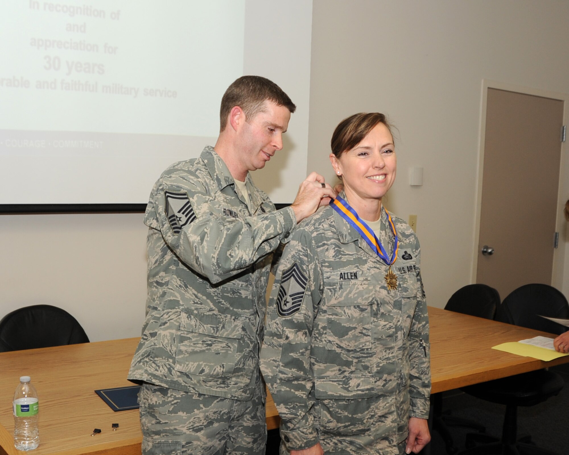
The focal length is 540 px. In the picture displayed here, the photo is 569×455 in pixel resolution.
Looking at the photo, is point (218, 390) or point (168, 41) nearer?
point (218, 390)

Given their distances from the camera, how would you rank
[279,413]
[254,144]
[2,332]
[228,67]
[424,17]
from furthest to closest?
[424,17]
[228,67]
[2,332]
[254,144]
[279,413]

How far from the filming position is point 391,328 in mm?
1628

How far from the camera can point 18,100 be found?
2.56m

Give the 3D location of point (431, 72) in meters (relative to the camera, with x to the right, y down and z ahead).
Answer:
(1.12, -1.18, 4.14)

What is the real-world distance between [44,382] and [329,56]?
260 centimetres

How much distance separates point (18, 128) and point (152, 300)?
1.46 meters

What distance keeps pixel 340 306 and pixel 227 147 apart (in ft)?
2.09

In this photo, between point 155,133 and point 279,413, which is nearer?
point 279,413

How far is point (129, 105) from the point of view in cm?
284

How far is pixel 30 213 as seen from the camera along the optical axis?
266 centimetres

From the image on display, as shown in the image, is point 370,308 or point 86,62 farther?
point 86,62

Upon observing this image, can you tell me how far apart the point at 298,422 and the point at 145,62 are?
83.4 inches

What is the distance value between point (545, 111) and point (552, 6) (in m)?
0.93

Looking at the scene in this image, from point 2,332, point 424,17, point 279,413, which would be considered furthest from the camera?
point 424,17

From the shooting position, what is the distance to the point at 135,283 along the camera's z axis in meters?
3.05

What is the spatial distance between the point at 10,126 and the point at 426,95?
2885 mm

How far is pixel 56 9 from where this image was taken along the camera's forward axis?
261 centimetres

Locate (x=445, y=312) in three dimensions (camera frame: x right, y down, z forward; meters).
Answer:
(1.05, 0.55, 3.54)

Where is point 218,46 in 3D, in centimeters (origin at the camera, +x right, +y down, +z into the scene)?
(-37, -103, 309)

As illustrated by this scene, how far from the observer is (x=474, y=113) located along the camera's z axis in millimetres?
4445

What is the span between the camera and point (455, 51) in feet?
13.9

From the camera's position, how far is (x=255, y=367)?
1688 millimetres
